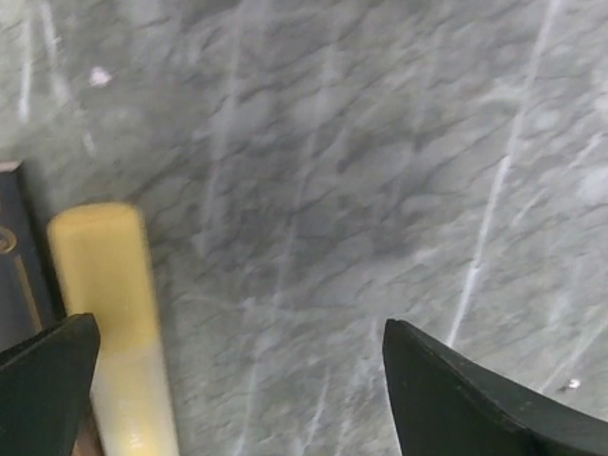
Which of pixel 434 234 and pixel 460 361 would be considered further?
pixel 434 234

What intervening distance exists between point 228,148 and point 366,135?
0.045 meters

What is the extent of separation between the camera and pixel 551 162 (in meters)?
0.211

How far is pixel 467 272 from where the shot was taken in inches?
8.44

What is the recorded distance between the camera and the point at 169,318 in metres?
0.174

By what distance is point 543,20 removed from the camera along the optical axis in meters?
0.188

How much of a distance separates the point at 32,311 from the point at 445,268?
0.144 m

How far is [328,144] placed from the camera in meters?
0.175

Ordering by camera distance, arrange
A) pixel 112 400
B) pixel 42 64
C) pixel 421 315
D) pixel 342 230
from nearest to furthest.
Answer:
1. pixel 42 64
2. pixel 112 400
3. pixel 342 230
4. pixel 421 315

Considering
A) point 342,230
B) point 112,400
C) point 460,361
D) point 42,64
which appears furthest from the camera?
point 342,230

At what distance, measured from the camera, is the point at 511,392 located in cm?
9.5

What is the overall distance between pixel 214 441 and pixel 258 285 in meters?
0.065

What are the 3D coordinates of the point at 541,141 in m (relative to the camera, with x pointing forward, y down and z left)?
(0.206, -0.031, -0.085)

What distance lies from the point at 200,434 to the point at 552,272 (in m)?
0.156

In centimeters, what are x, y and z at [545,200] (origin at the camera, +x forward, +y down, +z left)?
(21.6, -1.0, -9.2)

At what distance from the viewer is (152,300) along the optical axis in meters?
0.159

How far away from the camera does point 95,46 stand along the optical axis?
0.141 meters

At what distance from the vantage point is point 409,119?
183 mm

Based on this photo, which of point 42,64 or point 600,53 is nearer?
point 42,64

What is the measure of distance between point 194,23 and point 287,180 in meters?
0.054

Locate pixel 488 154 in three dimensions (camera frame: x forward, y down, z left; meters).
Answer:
(0.199, -0.026, -0.064)

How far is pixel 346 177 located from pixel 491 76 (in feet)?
0.194
